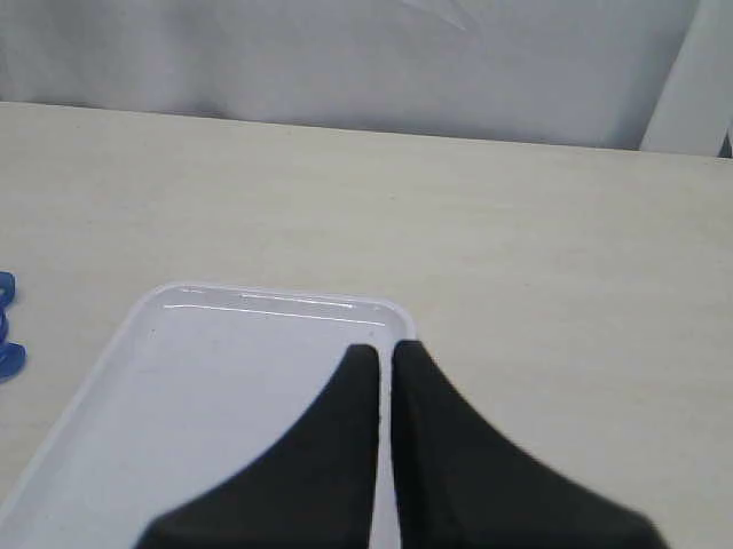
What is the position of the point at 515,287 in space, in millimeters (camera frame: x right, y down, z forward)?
(120, 28, 452)

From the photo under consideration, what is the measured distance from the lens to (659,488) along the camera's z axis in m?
0.320

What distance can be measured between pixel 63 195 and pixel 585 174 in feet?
1.732

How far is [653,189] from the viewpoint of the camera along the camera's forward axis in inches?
23.57

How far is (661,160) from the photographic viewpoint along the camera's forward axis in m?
0.655

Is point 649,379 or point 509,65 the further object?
point 509,65

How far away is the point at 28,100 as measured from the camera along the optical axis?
2.323 ft

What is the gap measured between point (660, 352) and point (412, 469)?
15.19 inches

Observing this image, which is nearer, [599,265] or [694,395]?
[694,395]

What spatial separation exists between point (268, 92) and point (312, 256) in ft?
0.935

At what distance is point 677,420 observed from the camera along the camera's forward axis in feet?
1.175

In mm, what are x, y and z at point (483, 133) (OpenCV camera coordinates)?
(141, -142, 673)

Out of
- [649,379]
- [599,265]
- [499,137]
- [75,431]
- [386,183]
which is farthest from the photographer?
[499,137]

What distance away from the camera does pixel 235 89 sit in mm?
671

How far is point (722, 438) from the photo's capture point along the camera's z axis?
34.9 cm

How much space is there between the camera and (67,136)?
0.629m

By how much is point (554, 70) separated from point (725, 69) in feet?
0.561

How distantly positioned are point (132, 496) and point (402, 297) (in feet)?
0.727

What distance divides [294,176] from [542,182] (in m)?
0.259

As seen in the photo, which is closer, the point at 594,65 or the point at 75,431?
the point at 75,431

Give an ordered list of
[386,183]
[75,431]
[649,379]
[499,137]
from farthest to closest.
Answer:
[499,137] > [386,183] > [649,379] > [75,431]

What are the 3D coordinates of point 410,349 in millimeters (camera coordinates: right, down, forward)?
(9, 19, 113)

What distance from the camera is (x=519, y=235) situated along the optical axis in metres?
0.514
